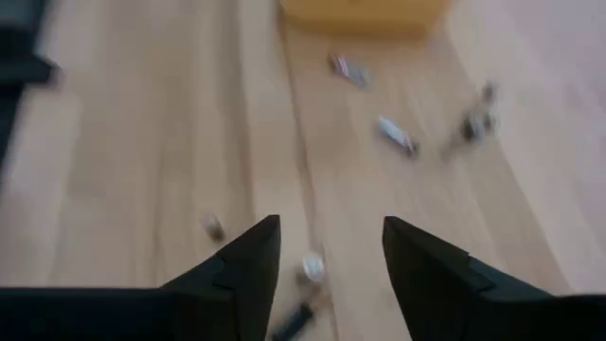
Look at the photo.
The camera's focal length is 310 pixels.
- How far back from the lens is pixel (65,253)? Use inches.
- I'd say 8.2 inches.
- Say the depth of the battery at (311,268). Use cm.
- 22.0 centimetres, roughly.
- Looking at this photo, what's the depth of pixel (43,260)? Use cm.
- Roughly 20.5 centimetres.
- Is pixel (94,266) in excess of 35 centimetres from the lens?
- no
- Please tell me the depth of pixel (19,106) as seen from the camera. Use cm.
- It's roughly 25.4 centimetres from the lens.
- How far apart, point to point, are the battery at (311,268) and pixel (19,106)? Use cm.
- 27.6 centimetres
